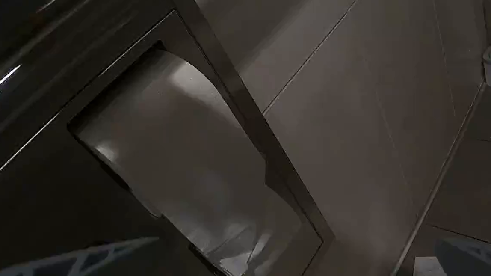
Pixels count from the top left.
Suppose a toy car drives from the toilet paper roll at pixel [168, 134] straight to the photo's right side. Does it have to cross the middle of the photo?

yes

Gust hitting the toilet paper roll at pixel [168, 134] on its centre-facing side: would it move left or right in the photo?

left

